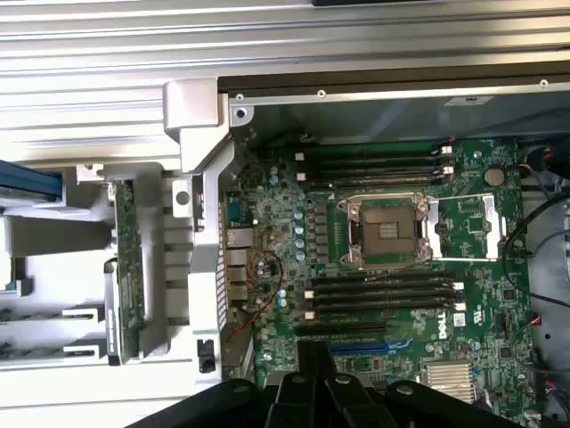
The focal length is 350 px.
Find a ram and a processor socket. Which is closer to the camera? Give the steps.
Ram: at (128, 267), depth ≈ 31.7 cm
Processor socket: at (387, 233), depth ≈ 36.2 cm
Compare the depths: 31.7 < 36.2
Closer to the camera: ram
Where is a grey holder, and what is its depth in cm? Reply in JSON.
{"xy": [62, 236], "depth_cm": 29.8}
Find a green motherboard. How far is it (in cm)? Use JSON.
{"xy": [294, 259], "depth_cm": 36.2}
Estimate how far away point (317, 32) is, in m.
0.387
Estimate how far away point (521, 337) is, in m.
0.358
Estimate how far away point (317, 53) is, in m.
0.386
